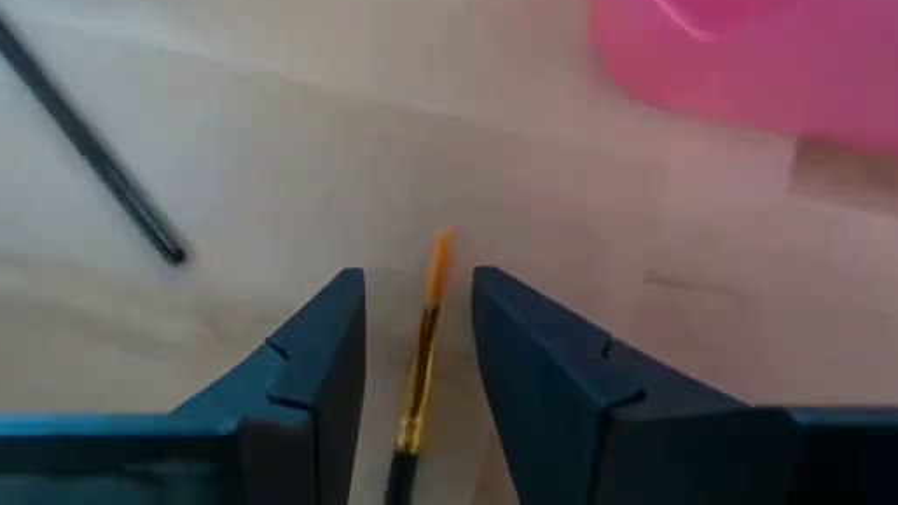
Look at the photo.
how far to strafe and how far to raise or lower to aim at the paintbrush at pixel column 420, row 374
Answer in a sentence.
Getting the TCP in line with the paintbrush at pixel column 420, row 374 takes 0.1 cm to the left and 1.9 cm down.
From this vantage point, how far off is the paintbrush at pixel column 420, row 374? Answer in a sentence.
Relative to the camera, the paintbrush at pixel column 420, row 374 sits at a depth of 11.4 cm.
